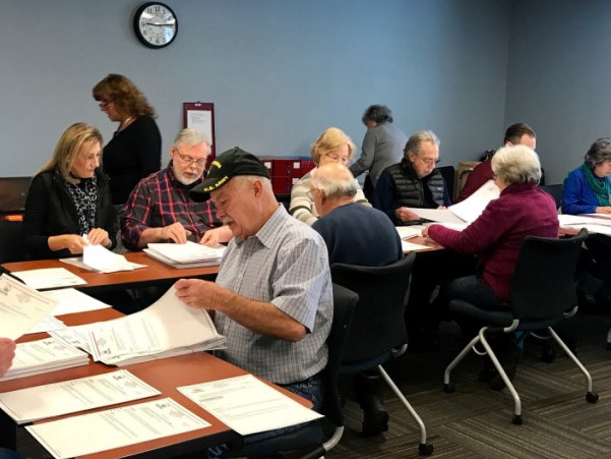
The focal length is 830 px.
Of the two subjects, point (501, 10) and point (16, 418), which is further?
point (501, 10)

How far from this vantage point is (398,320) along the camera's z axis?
3.25 metres

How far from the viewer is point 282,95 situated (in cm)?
758

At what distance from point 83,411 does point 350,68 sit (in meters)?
6.58

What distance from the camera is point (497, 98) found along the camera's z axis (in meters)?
9.29

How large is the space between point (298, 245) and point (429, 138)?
3001 millimetres

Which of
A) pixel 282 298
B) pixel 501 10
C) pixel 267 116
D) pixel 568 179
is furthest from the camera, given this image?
pixel 501 10

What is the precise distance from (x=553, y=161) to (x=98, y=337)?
7354 mm

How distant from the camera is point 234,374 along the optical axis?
2125mm

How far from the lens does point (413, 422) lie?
395 centimetres

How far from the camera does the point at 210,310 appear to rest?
2487mm

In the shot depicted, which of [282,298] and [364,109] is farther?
[364,109]

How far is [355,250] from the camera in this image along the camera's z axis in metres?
3.24

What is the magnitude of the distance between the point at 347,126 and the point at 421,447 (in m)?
4.90

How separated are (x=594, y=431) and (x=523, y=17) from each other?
6.20 m

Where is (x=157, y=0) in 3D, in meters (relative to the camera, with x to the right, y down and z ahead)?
(-1.21, -1.86, 6.70)

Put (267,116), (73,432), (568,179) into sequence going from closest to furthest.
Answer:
(73,432)
(568,179)
(267,116)

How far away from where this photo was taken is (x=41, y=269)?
11.2ft

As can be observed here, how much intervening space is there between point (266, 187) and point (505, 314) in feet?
6.63

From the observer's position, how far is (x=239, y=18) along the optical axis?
720cm

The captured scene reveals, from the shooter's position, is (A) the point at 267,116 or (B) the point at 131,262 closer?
(B) the point at 131,262

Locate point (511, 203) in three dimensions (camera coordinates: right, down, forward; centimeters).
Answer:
(101, -13, 408)

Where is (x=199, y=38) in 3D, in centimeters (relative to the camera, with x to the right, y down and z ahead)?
(-90, -162, 699)
